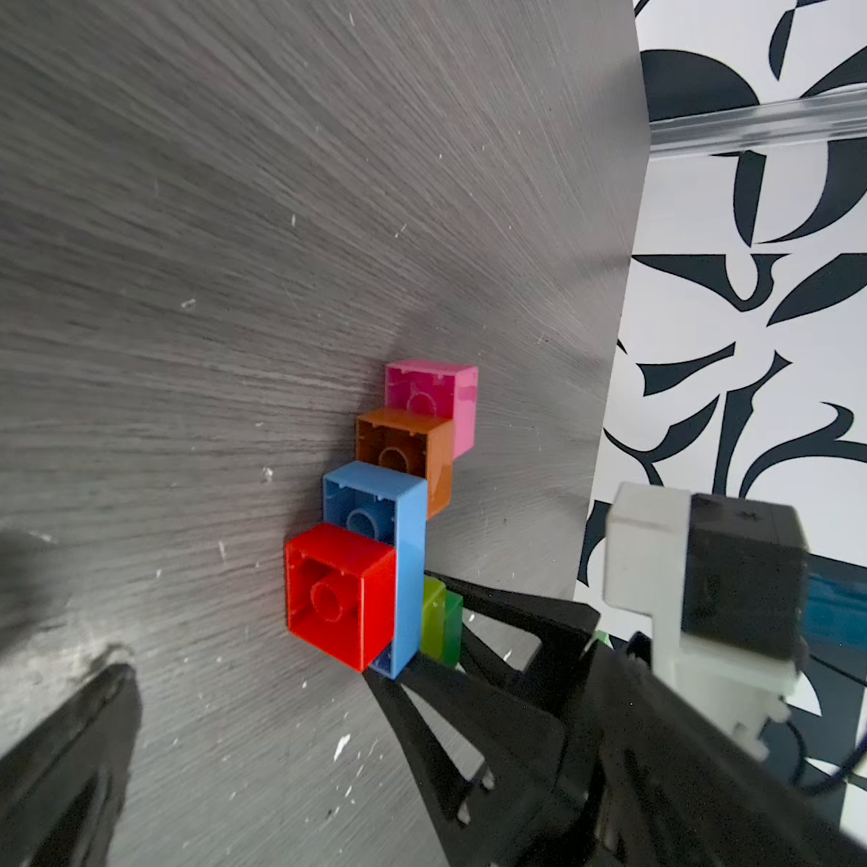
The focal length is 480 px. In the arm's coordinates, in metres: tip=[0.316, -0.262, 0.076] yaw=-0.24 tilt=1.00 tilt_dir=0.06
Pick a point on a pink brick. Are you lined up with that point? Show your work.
Pink brick: pixel (425, 386)
Where the gripper would land, going straight down: (179, 594)
Gap right in the picture ≈ 0.094 m
Gap up in the picture ≈ 0.041 m
Picture right, in the arm's axes = (cos(yaw), sin(yaw)) = (cos(-0.24), sin(-0.24)) = (0.971, -0.238)
Picture up, in the arm's axes = (-sin(yaw), cos(yaw)) = (0.238, 0.971)
Move = gap right × picture right + gap up × picture up = 0.094 × (0.971, -0.238) + 0.041 × (0.238, 0.971) = (0.101, 0.017) m
Target = tip + move = (0.316, -0.262) + (0.101, 0.017) = (0.417, -0.245) m
Distance to move = √(0.101² + 0.017²) = 0.102 m
Lined up (within 0.02 m)? 0.102 ≥ 0.02, so no
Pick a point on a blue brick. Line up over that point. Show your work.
Blue brick: pixel (372, 498)
Where the gripper would land, going straight down: (179, 594)
Gap right in the picture ≈ 0.056 m
Gap up in the picture ≈ 0.012 m
Picture right, in the arm's axes = (cos(yaw), sin(yaw)) = (cos(-0.24), sin(-0.24)) = (0.971, -0.238)
Picture up, in the arm's axes = (-sin(yaw), cos(yaw)) = (0.238, 0.971)
Move = gap right × picture right + gap up × picture up = 0.056 × (0.971, -0.238) + 0.012 × (0.238, 0.971) = (0.057, -0.002) m
Target = tip + move = (0.316, -0.262) + (0.057, -0.002) = (0.373, -0.264) m
Distance to move = √(0.057² + (-0.002)²) = 0.057 m
Lined up before moving (within 0.02 m)? 0.057 ≥ 0.02, so no
